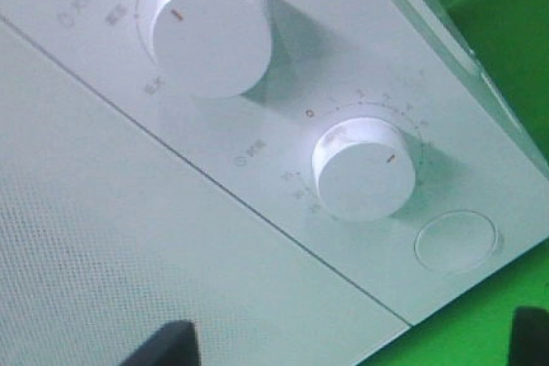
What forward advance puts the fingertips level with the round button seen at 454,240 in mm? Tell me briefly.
145 mm in the pointing direction.

